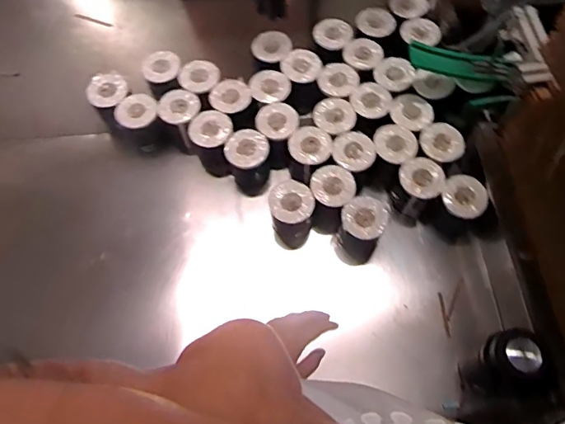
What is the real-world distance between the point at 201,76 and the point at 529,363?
0.88 m

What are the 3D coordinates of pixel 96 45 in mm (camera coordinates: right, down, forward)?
(-499, -446, 1266)

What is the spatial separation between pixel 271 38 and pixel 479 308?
2.566 feet

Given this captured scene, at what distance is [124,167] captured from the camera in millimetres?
1195

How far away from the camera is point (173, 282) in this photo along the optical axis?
1.15 m

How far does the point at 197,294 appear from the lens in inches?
45.31

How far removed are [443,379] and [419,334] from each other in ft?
0.33

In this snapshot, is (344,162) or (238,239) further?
(238,239)

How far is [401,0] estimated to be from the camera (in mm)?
1189

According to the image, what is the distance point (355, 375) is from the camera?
1053 millimetres

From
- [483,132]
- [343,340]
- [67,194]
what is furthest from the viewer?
[67,194]

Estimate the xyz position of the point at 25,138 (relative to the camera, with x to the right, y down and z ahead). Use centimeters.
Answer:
(-66.7, -19.2, 122.4)

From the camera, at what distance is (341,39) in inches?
44.98

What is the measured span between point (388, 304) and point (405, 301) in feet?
0.12

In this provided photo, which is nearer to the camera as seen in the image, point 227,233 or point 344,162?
point 344,162

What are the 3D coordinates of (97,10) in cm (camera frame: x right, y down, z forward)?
(-52.3, -56.9, 133.2)

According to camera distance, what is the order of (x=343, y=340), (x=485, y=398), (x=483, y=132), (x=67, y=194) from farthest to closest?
1. (x=67, y=194)
2. (x=343, y=340)
3. (x=483, y=132)
4. (x=485, y=398)

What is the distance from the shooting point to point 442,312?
1.02 m

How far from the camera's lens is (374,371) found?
3.398 ft

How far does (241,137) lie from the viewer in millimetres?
1054

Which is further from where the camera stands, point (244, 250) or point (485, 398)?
point (244, 250)

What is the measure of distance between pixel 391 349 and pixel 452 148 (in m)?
0.46

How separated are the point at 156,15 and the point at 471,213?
1024 mm
